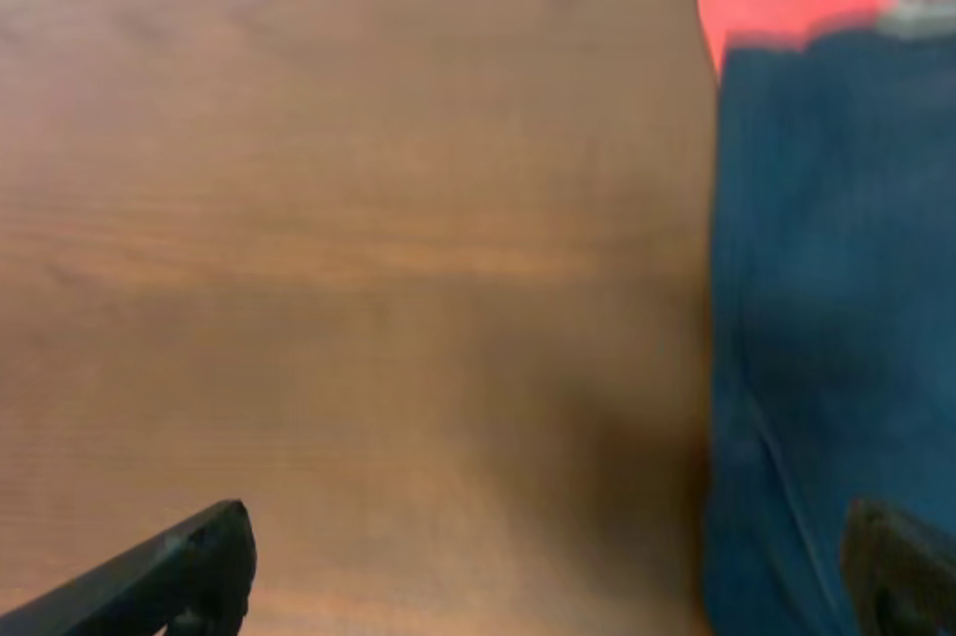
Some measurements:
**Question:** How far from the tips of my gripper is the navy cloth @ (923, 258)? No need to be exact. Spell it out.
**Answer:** Two hundred fifty-nine millimetres.

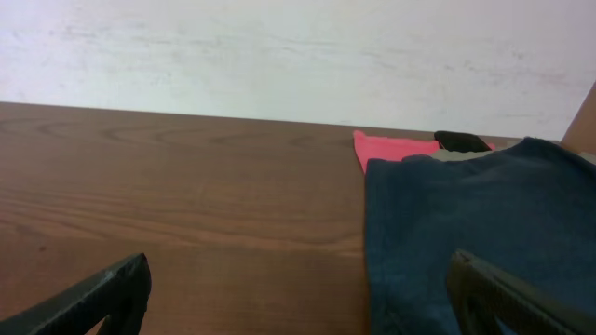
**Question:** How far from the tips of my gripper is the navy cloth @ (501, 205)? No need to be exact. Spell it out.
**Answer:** Three hundred ten millimetres.

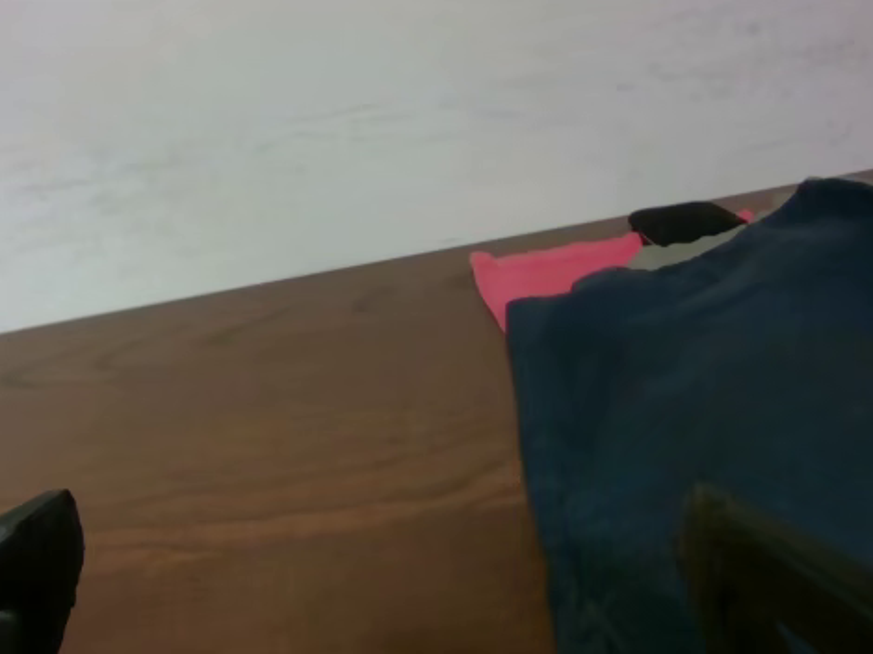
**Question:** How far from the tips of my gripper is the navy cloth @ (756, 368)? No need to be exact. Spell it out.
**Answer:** Two hundred seventy-seven millimetres.

